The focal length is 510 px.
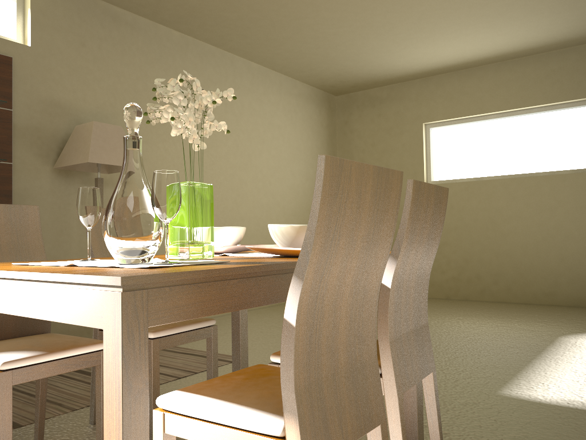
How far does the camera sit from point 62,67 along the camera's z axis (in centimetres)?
421

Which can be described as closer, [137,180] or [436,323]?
[137,180]

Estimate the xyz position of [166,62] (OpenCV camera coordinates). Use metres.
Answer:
(-1.27, -1.58, 5.10)

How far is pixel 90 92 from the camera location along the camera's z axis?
4.41 m

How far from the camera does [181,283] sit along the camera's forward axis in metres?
1.05

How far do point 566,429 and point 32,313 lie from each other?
2.19 meters

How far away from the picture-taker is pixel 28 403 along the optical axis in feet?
8.80

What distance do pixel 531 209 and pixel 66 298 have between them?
19.9 feet

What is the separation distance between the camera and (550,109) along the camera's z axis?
19.9 ft

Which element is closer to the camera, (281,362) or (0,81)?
(281,362)

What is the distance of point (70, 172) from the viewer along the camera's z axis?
13.9 feet

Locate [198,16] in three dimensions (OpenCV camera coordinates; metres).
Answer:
(-0.91, -1.96, 4.90)

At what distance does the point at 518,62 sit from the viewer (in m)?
6.21

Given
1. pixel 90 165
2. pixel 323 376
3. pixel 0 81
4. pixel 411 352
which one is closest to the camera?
pixel 323 376

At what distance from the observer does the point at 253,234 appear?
6.09 metres

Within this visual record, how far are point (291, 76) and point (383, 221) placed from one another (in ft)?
19.3

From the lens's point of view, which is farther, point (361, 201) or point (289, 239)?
point (289, 239)

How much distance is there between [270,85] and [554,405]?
4989mm

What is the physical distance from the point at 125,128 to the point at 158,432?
12.8 feet

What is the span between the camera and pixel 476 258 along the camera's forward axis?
21.2 feet

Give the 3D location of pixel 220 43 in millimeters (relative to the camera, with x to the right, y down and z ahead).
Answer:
(-803, -1936, 5585)

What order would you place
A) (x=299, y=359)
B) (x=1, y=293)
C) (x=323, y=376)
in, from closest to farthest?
(x=299, y=359), (x=323, y=376), (x=1, y=293)

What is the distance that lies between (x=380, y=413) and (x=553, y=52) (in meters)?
6.04
